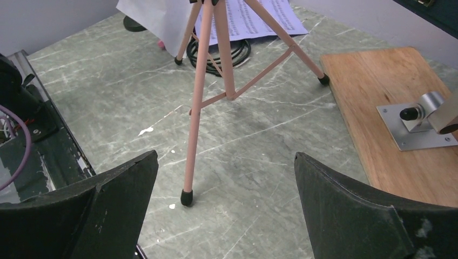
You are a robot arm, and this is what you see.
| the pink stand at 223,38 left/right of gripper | Left. |
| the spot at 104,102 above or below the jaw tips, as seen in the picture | Above. |
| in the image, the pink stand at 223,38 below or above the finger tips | Above. |
